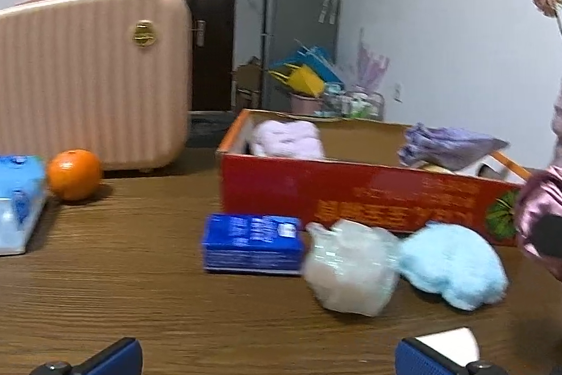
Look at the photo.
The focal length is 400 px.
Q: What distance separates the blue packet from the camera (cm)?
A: 28.8 cm
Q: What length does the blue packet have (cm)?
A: 7.5 cm
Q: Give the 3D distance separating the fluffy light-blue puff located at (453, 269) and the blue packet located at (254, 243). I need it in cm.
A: 14.7 cm
